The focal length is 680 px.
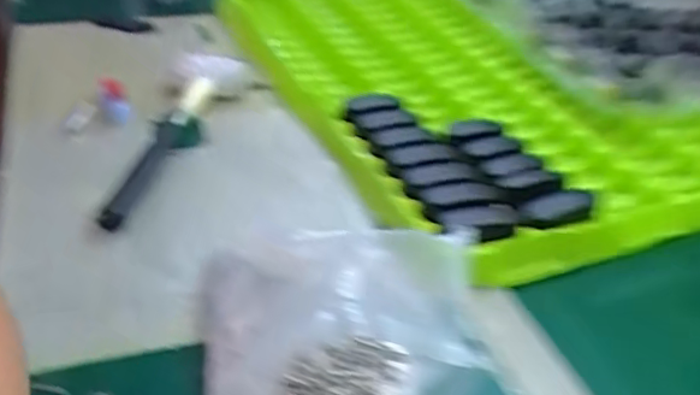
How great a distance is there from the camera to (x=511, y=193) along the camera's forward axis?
540 millimetres

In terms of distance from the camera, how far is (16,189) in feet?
1.76

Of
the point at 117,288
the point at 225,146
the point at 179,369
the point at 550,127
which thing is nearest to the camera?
the point at 179,369

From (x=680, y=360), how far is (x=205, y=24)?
2.033 feet

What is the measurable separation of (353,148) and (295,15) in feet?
1.02

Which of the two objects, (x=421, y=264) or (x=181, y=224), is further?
(x=181, y=224)

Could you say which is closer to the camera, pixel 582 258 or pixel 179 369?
pixel 179 369

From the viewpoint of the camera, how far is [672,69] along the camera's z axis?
72.3 cm

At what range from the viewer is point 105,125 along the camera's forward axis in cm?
62.1

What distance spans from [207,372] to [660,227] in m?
0.38

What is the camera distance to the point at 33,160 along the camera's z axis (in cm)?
56.2

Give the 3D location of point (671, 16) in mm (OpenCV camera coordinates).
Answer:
(419, -236, 890)

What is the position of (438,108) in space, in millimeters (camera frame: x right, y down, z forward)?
(92, -92, 715)

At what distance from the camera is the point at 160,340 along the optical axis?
0.43m

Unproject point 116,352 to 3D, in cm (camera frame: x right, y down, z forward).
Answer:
(-14.4, 9.5, 42.1)

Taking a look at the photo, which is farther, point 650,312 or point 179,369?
point 650,312

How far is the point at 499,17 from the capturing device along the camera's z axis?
0.83 meters

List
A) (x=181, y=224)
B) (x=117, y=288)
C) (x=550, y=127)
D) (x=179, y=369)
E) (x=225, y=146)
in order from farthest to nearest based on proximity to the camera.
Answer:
(x=550, y=127)
(x=225, y=146)
(x=181, y=224)
(x=117, y=288)
(x=179, y=369)

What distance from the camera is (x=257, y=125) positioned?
2.119ft

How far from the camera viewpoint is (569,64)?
691mm

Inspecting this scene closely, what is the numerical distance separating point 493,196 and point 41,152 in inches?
14.75

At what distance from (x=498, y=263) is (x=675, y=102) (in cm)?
30.2

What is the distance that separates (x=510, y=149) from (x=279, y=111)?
0.22 m
